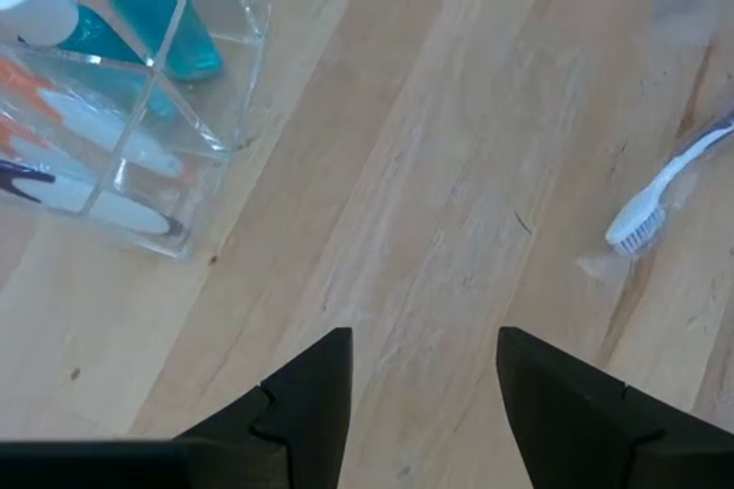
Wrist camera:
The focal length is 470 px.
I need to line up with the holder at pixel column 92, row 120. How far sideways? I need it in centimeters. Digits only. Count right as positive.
-12.6
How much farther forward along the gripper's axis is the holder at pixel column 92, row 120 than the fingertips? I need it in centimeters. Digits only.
9.5
